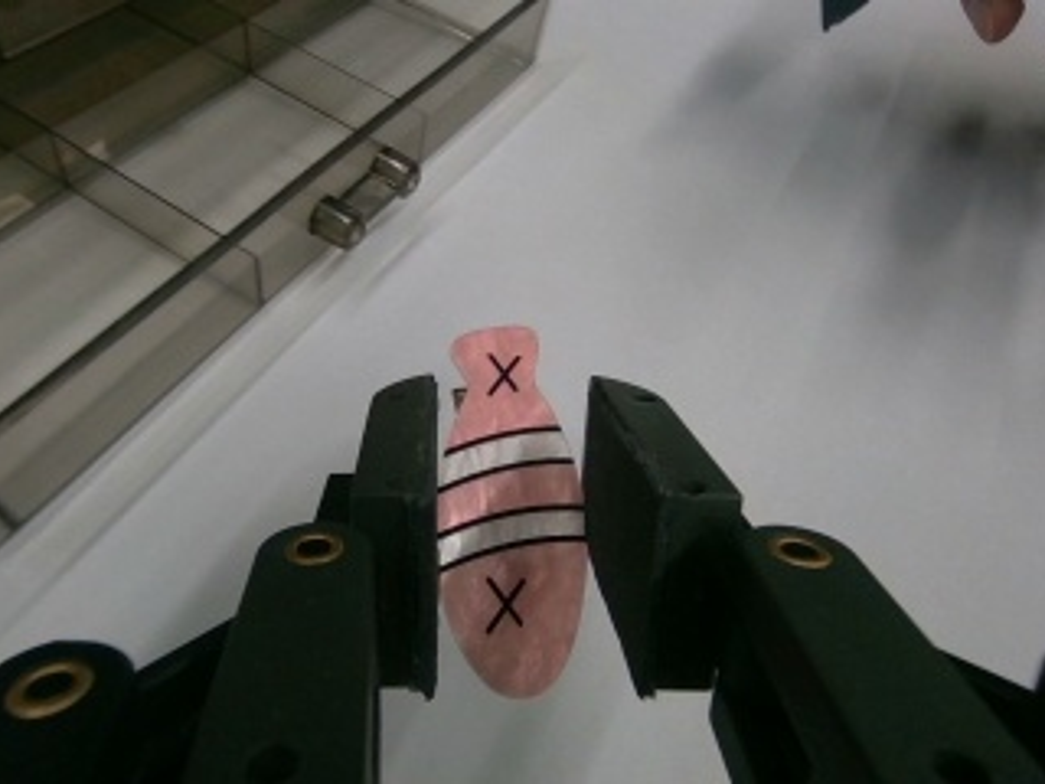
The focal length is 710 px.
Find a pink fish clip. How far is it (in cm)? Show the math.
Location: (511, 517)
Edge pixels: (512, 328), (512, 694)
Span in the image = 694 − 328 = 366 px
Real span ≈ 4.8 cm
Distance = focal length × real span ÷ span in the image = 710 × 4.8 ÷ 366 = 9.3 cm
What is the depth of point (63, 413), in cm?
13.0
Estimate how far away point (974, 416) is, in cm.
18.8
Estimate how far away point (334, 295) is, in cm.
18.3
